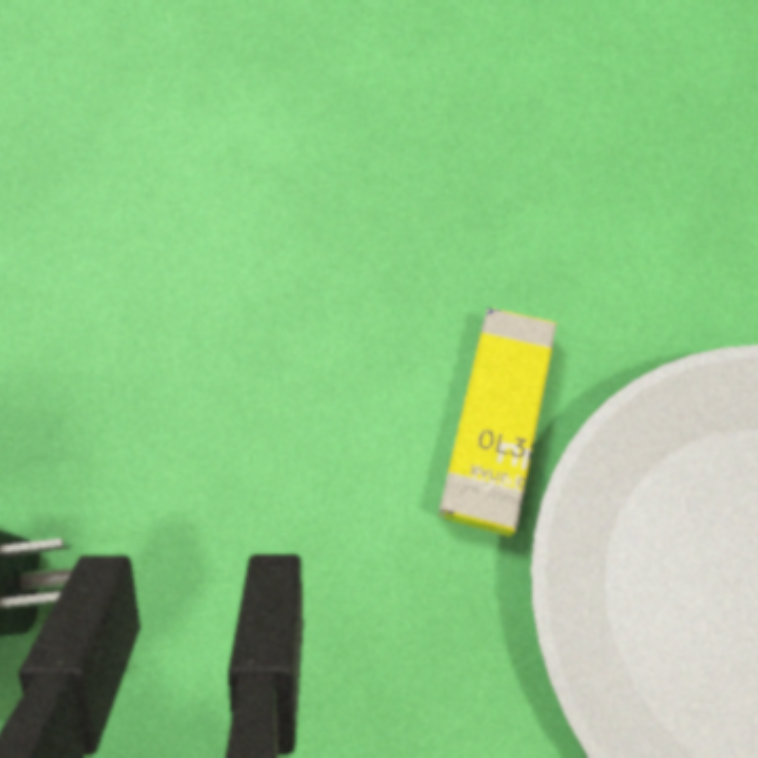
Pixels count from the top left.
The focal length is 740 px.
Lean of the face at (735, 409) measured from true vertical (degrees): 59 degrees
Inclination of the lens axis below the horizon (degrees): 69 degrees
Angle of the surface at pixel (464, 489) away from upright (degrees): 90 degrees
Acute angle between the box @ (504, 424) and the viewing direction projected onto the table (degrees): 17 degrees
